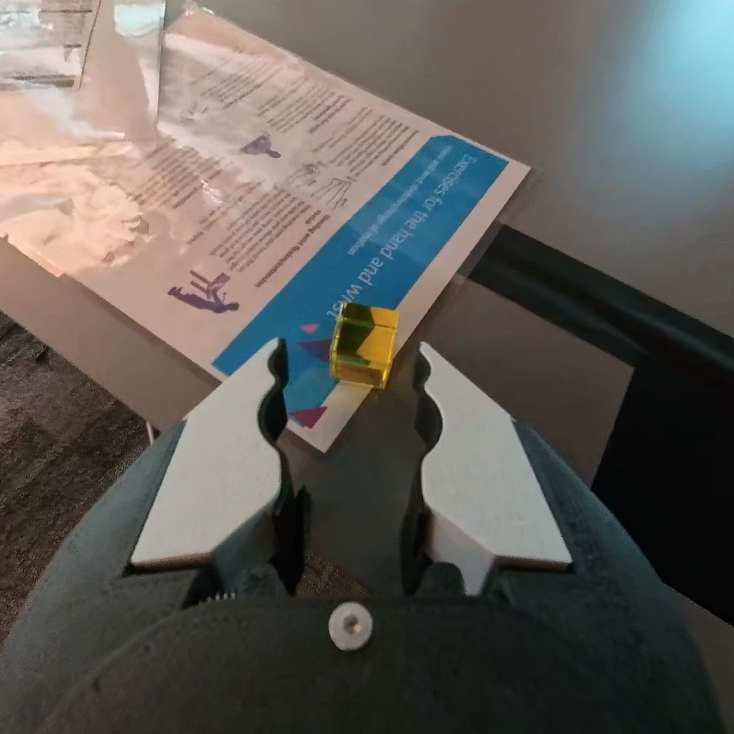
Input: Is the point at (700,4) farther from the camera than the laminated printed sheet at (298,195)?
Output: Yep.
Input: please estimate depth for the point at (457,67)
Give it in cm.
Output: 28.2 centimeters.
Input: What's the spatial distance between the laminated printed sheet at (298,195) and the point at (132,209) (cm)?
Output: 8.9 centimeters.
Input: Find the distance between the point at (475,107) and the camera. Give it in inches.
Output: 10.3 inches.
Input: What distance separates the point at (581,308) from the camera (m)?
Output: 0.187 meters.
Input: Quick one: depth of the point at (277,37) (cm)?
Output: 28.2 centimeters.
